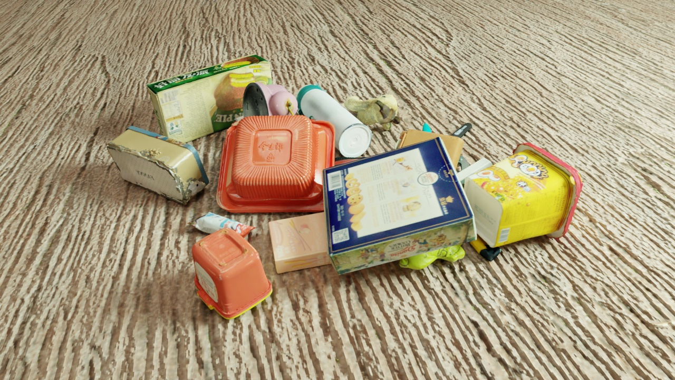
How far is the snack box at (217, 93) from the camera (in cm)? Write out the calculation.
Edge pixels: (154, 111), (271, 78)
Physical size across the view ~ 24.6 cm
Size in the image = sqrt((271 - 154)**2 + (111 - 78)**2) = 122 px
Focal length ~ 480 px
Depth = focal length * physical size / size in the image = 480 * 24.6 / 122 = 96.8 cm
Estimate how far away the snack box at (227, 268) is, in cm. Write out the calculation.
Edge pixels: (208, 234), (247, 311)
Physical size across the view ~ 10.7 cm
Size in the image = sqrt((247 - 208)**2 + (311 - 234)**2) = 86 px
Depth = focal length * physical size / size in the image = 480 * 10.7 / 86 = 59.7 cm
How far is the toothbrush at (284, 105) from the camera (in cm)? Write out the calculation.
Edge pixels: (243, 98), (337, 105)
Physical size across the view ~ 19.9 cm
Size in the image = sqrt((337 - 243)**2 + (105 - 98)**2) = 94 px
Depth = focal length * physical size / size in the image = 480 * 19.9 / 94 = 101.6 cm
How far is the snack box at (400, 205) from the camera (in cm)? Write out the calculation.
Edge pixels: (326, 229), (464, 191)
Physical size across the view ~ 19.3 cm
Size in the image = sqrt((464 - 326)**2 + (229 - 191)**2) = 143 px
Depth = focal length * physical size / size in the image = 480 * 19.3 / 143 = 64.8 cm
